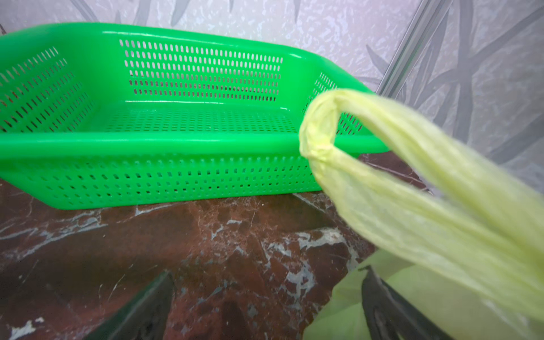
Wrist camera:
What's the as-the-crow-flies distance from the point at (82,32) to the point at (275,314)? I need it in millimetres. About 379 millimetres.
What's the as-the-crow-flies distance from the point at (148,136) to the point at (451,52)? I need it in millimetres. About 482 millimetres.
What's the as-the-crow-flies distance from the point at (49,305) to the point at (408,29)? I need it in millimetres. About 618 millimetres.
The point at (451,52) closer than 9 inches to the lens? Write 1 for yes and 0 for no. 0
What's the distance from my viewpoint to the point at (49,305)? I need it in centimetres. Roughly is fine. About 13 centimetres.
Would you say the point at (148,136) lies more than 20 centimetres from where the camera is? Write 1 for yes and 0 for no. 0
